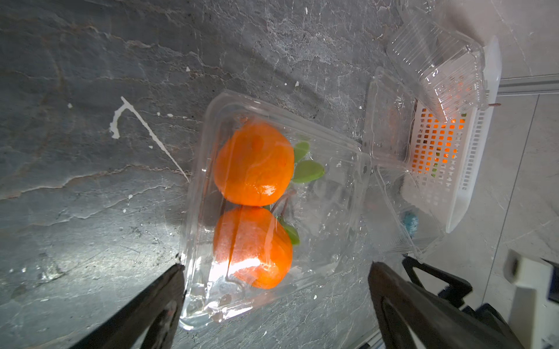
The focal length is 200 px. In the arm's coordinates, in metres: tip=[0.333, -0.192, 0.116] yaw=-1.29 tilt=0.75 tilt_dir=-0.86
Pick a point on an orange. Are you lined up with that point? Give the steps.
Orange: pixel (253, 249)
Going straight down, the gripper lands at: (203, 211)
Gap right in the picture: about 0.012 m
Gap up in the picture: about -0.010 m
Picture right, in the arm's axes = (cos(yaw), sin(yaw)) = (cos(-1.29), sin(-1.29)) = (0.277, -0.961)
Picture up, in the arm's axes = (-sin(yaw), cos(yaw)) = (0.961, 0.277)
Move = gap right * picture right + gap up * picture up = 0.012 * (0.277, -0.961) + (-0.010) * (0.961, 0.277) = (-0.006, -0.014) m
Target = tip + move = (0.333, -0.192) + (-0.006, -0.014) = (0.327, -0.206) m
Length of the move = sqrt((-0.006)^2 + (-0.014)^2) = 0.015 m
Lined up (within 0.02 m)? 0.015 < 0.02, so yes
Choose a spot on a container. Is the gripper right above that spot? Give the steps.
Container: pixel (319, 205)
Going straight down, the gripper lands at: (203, 211)
Gap right in the picture: about 0.160 m
Gap up in the picture: about -0.034 m, ignoring height (the point only appears above the landing spot because of the viewpoint)
Picture right, in the arm's axes = (cos(yaw), sin(yaw)) = (cos(-1.29), sin(-1.29)) = (0.277, -0.961)
Picture up, in the arm's axes = (-sin(yaw), cos(yaw)) = (0.961, 0.277)
Move = gap right * picture right + gap up * picture up = 0.160 * (0.277, -0.961) + (-0.034) * (0.961, 0.277) = (0.012, -0.163) m
Target = tip + move = (0.333, -0.192) + (0.012, -0.163) = (0.345, -0.355) m
Length of the move = sqrt(0.012^2 + (-0.163)^2) = 0.163 m
Lined up (within 0.02 m)? 0.163 >= 0.02, so no
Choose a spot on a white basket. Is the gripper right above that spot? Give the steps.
White basket: pixel (447, 146)
Going straight down, the gripper lands at: (203, 211)
Gap right in the picture: about 0.444 m
Gap up in the picture: about 0.033 m
Picture right, in the arm's axes = (cos(yaw), sin(yaw)) = (cos(-1.29), sin(-1.29)) = (0.277, -0.961)
Picture up, in the arm's axes = (-sin(yaw), cos(yaw)) = (0.961, 0.277)
Move = gap right * picture right + gap up * picture up = 0.444 * (0.277, -0.961) + 0.033 * (0.961, 0.277) = (0.155, -0.418) m
Target = tip + move = (0.333, -0.192) + (0.155, -0.418) = (0.488, -0.610) m
Length of the move = sqrt(0.155^2 + (-0.418)^2) = 0.446 m
Lined up (within 0.02 m)? 0.446 >= 0.02, so no
